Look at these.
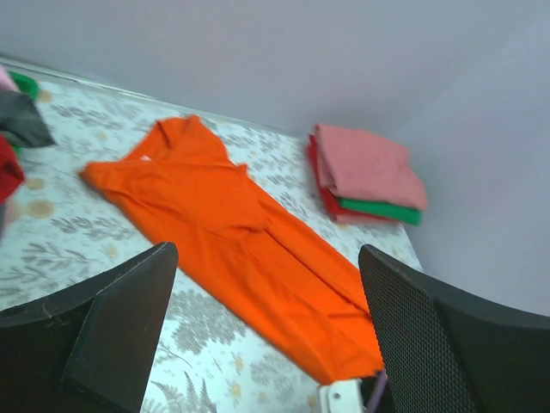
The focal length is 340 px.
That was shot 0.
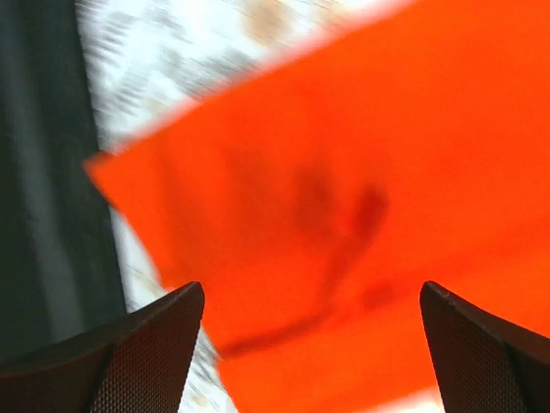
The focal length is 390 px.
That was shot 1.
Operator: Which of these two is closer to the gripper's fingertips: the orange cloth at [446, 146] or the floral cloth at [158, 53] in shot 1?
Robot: the orange cloth
